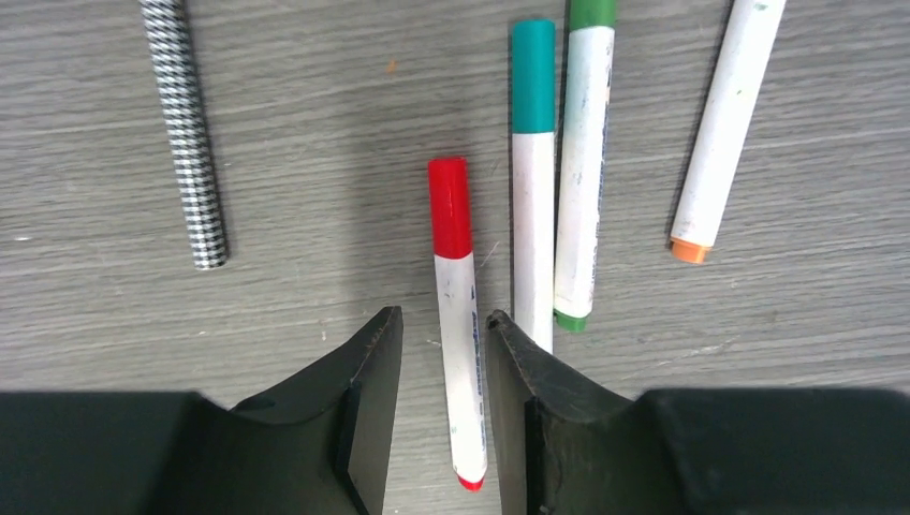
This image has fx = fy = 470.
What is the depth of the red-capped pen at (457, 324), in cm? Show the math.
True size ≈ 1.3 cm
Edges: (440, 326), (478, 323)
Size in pixels = √((478 − 440)² + (326 − 323)²) = 38 px
Depth = focal length × true size / size in pixels = 470 × 1.3 / 38 = 16.1 cm
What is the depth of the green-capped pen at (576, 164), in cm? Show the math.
True size ≈ 1.3 cm
Edges: (560, 163), (603, 166)
Size in pixels = √((603 − 560)² + (166 − 163)²) = 43 px
Depth = focal length × true size / size in pixels = 470 × 1.3 / 43 = 14.2 cm
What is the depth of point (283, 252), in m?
0.15
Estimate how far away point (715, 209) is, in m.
0.14
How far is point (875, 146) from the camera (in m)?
0.15
